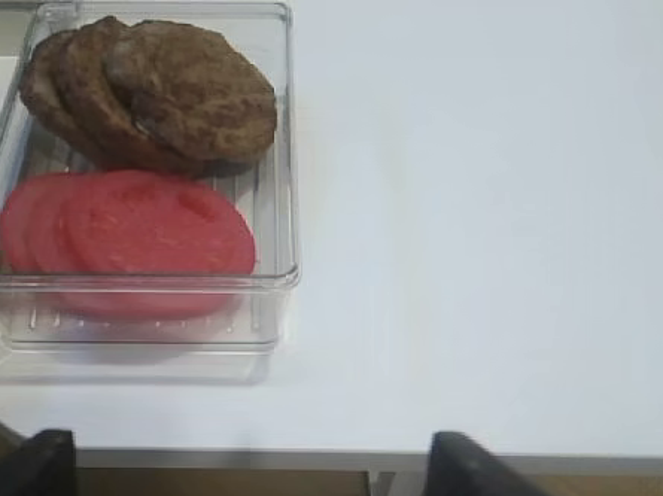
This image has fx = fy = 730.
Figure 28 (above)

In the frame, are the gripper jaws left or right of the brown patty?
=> right
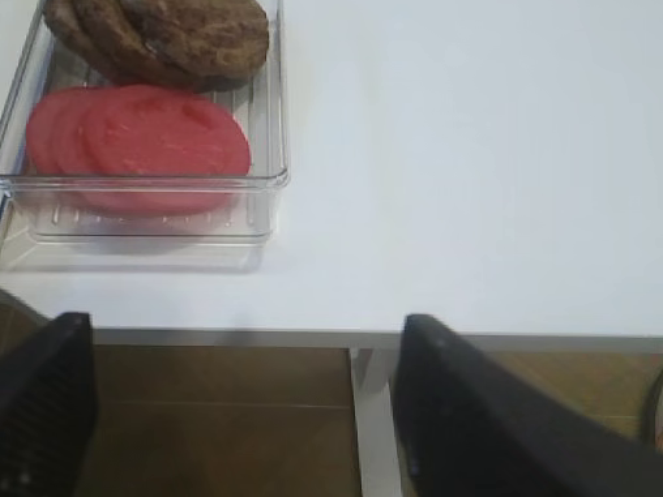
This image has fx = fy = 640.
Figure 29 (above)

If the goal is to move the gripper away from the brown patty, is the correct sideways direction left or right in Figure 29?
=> right
